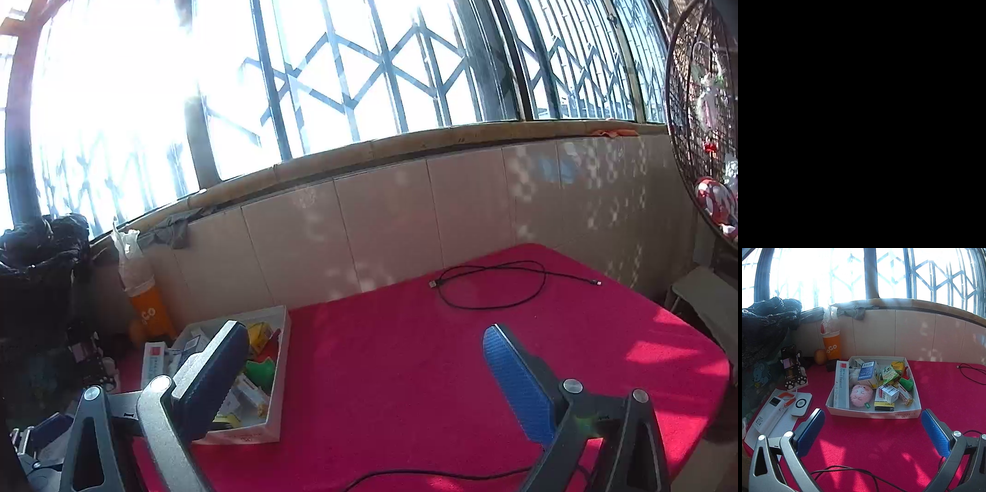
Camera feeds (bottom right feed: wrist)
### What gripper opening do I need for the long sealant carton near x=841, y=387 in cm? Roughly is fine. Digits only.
4

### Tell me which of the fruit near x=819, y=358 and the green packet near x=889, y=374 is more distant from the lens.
fruit

